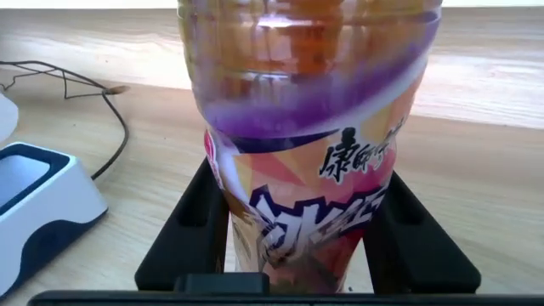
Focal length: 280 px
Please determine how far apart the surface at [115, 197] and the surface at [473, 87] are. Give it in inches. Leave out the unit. 17.5
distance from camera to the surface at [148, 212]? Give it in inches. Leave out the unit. 11.0
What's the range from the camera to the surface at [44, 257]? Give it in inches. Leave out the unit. 9.1
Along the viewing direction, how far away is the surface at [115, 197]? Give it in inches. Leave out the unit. 11.8
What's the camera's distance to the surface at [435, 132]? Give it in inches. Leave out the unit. 14.0
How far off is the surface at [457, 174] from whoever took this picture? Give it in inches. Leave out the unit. 11.5
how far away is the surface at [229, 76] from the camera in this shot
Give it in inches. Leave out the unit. 2.4
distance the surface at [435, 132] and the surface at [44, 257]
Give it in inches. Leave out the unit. 17.0
